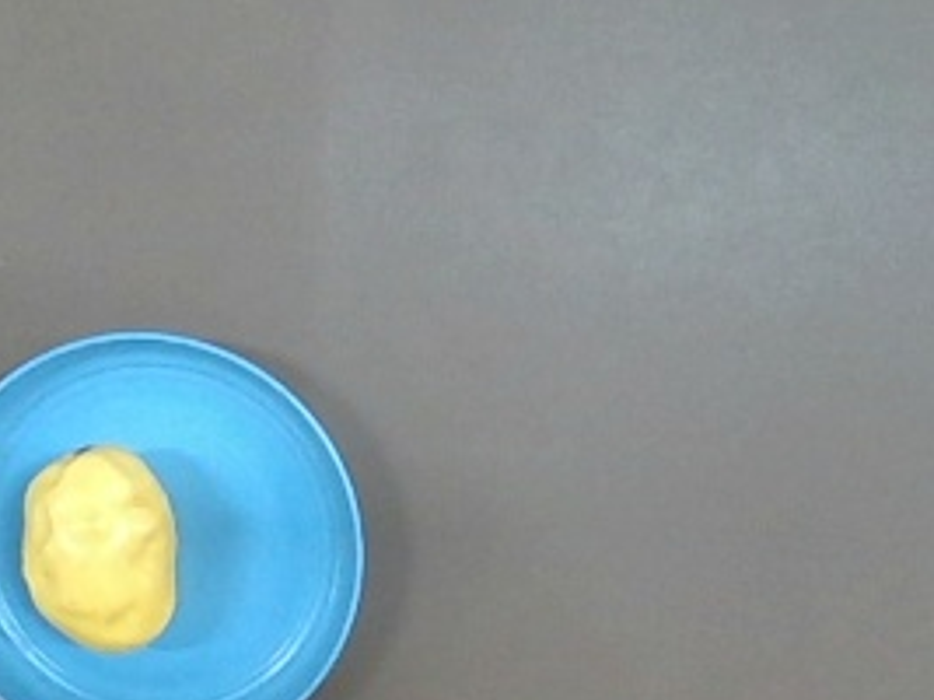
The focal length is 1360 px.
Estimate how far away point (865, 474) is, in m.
0.628
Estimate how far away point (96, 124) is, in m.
0.600
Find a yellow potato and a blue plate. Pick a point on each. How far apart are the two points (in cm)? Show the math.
Yellow potato: at (96, 516), depth ≈ 57.6 cm
Blue plate: at (257, 481), depth ≈ 62.0 cm
Offset in the image plane ≈ 6.5 cm
Depth offset = 62.0 − 57.6 = 4.4 cm
Total distance = √(offset in the image plane² + depth offset²) = √(6.5² + 4.4²) = 7.8 cm
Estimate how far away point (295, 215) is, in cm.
60.7
